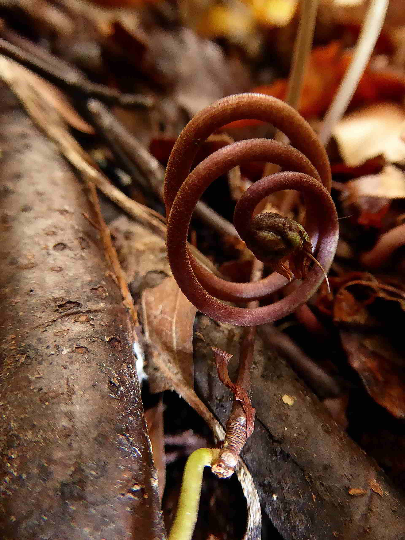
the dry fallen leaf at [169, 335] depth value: 4.5 centimeters
